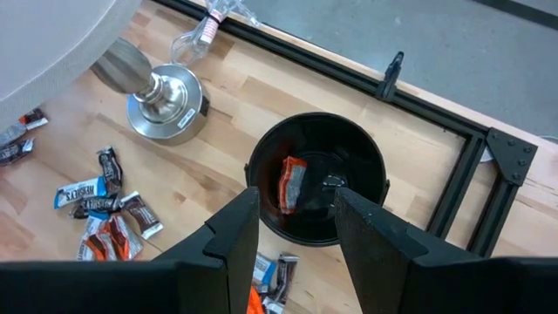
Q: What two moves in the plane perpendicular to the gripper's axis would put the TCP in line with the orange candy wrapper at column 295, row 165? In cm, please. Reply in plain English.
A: The alignment correction needed for the orange candy wrapper at column 295, row 165 in the gripper frame is 1.3 cm right and 10.0 cm down.
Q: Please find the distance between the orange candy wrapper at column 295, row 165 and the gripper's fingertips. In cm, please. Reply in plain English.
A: From the end effector fingertips to the orange candy wrapper at column 295, row 165 it is 29.9 cm.
